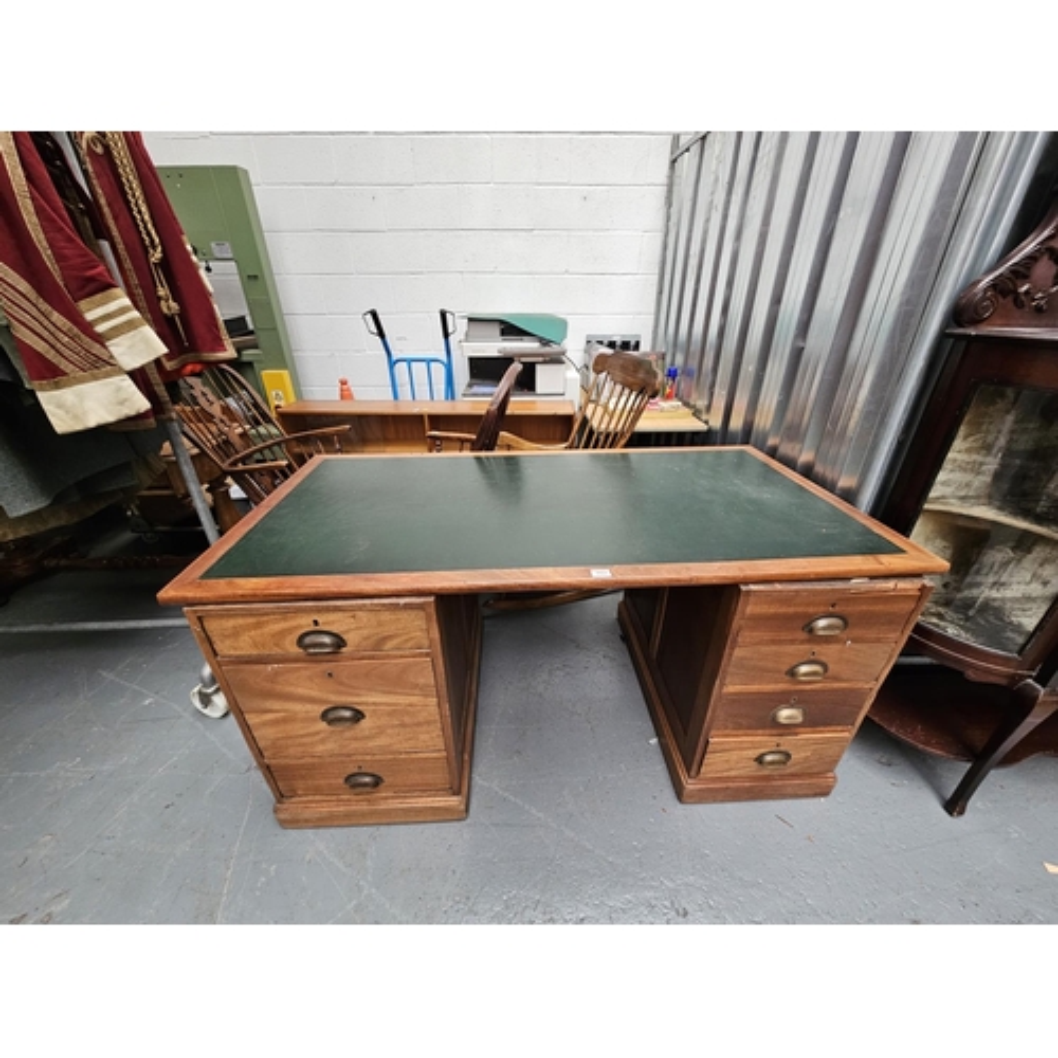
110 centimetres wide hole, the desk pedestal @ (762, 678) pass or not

Yes.

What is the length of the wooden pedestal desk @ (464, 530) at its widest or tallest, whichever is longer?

145.2 centimetres.

